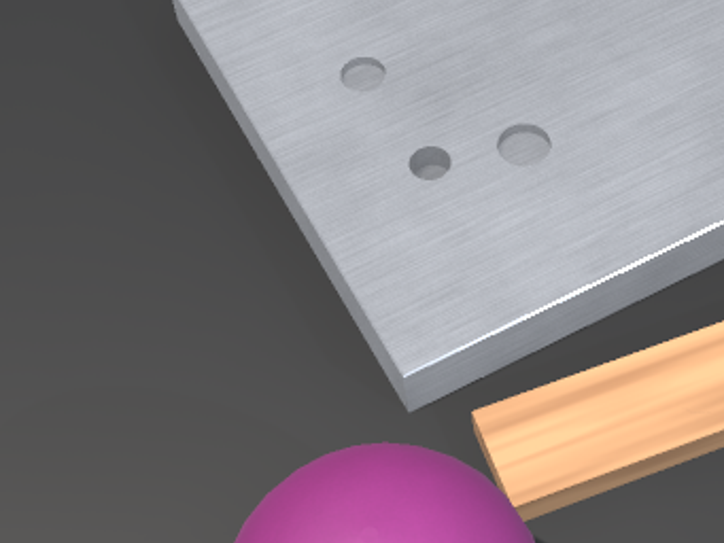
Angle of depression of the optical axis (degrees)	56
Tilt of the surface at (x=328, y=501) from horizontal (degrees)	22
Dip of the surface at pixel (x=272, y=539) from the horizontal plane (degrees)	37
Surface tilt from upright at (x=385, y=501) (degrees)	77
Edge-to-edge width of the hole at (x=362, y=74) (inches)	0.5
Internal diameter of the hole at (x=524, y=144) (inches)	0.5
